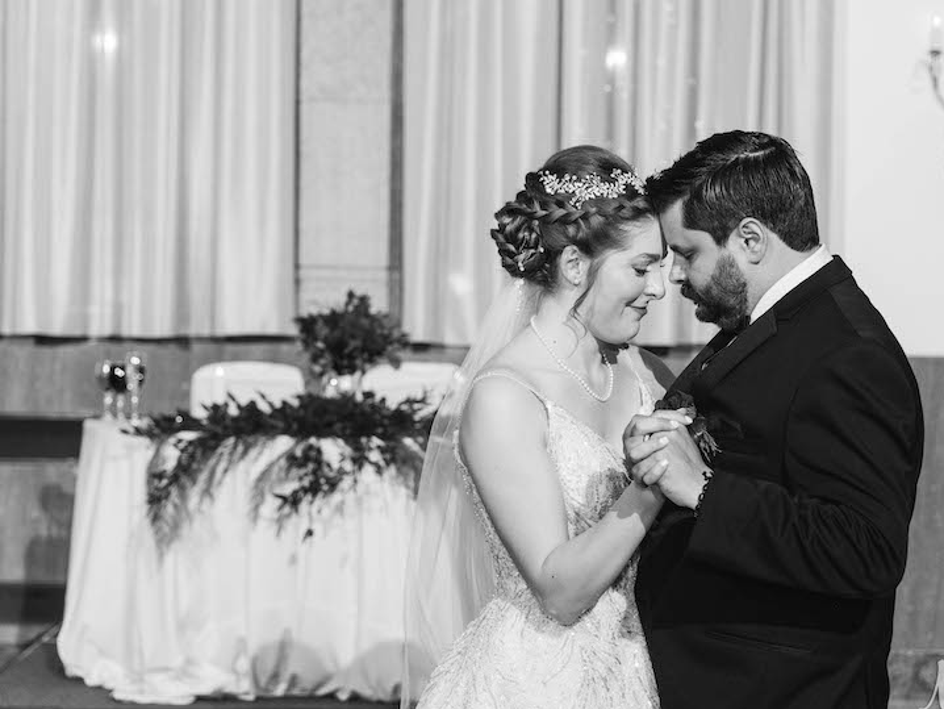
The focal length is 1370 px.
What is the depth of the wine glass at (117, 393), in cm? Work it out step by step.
Opposite edges: (116, 361), (115, 418)
True size ≈ 21.1 cm
Size in the image = √((116 - 115)² + (418 - 361)²) = 57 px
Distance = focal length · true size / size in the image = 1370 · 21.1 / 57 = 507.1 cm
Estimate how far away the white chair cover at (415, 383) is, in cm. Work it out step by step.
Opposite edges: (363, 377), (450, 383)
True size ≈ 36.0 cm
Size in the image = √((450 - 363)² + (383 - 377)²) = 87 px
Distance = focal length · true size / size in the image = 1370 · 36.0 / 87 = 566.9 cm
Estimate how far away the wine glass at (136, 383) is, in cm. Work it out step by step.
Opposite edges: (135, 352), (135, 420)
True size ≈ 25.5 cm
Size in the image = 420 - 352 = 68 px
Distance = focal length · true size / size in the image = 1370 · 25.5 / 68 = 513.8 cm
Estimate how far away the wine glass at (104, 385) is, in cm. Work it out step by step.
Opposite edges: (103, 360), (109, 419)
True size ≈ 22.1 cm
Size in the image = √((109 - 103)² + (419 - 360)²) = 59 px
Distance = focal length · true size / size in the image = 1370 · 22.1 / 59 = 513.2 cm
